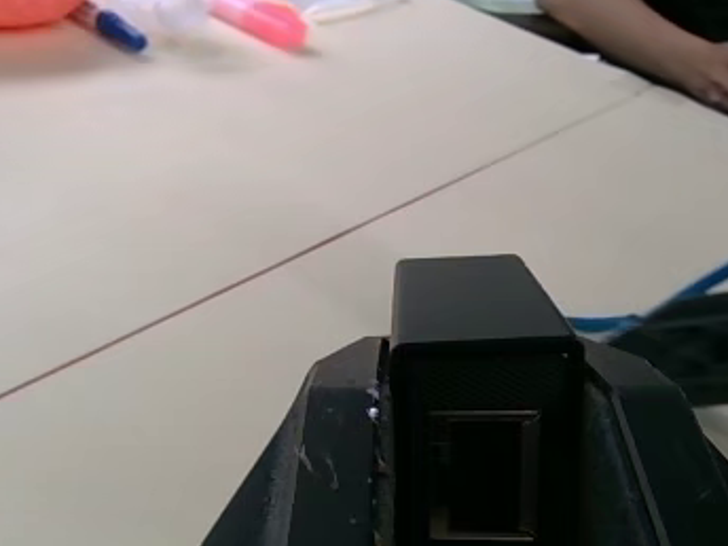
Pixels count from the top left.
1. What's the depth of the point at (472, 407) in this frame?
7.9 cm
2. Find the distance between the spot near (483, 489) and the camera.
8.0 cm
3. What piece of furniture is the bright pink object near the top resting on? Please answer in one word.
Table
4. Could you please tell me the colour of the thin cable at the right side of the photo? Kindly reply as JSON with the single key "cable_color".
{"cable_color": "blue"}
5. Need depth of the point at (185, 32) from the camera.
48.5 cm
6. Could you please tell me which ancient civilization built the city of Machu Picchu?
Machu Picchu was built by the Inca civilization in the 15th century.
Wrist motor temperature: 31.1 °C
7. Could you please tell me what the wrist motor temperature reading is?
The wrist motor temperature is 31.1 °C.
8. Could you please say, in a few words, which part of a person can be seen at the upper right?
A forearm and hand
